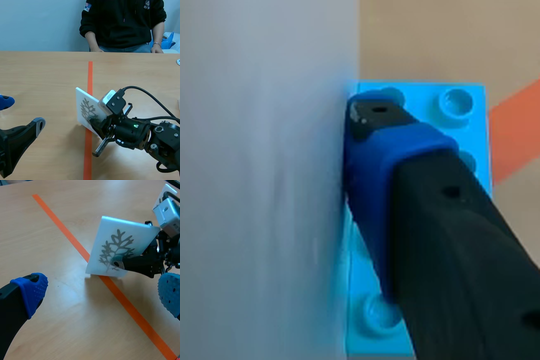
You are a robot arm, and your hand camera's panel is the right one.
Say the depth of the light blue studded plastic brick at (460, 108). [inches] 6.5 inches.
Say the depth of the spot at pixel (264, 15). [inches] 7.5 inches.
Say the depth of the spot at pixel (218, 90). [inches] 7.0 inches.
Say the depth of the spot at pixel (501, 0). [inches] 8.6 inches.
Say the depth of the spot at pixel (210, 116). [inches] 6.9 inches.
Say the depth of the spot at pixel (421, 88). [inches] 6.5 inches.
